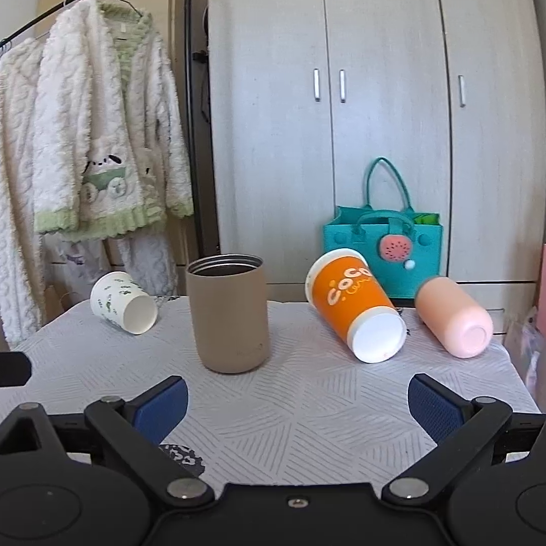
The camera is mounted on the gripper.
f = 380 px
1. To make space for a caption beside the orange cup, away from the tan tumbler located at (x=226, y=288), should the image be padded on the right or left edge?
Right.
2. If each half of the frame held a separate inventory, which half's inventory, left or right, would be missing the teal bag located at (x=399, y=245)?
Left.
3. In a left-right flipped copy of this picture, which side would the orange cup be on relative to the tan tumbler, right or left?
Left.
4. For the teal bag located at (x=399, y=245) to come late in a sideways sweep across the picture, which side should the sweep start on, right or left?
Left.
